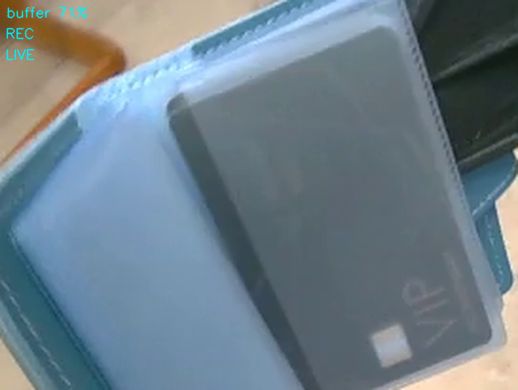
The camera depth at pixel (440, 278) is 0.178m.
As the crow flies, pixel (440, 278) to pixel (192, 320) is 0.066m.
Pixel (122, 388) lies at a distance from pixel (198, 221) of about 0.054m.
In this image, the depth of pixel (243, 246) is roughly 0.175m.
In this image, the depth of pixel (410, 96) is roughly 0.167m.
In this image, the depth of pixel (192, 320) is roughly 0.145m.
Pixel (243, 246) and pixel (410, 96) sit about 0.051m from each other.
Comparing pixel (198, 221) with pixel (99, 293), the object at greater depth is pixel (198, 221).
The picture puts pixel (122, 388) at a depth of 0.117m.
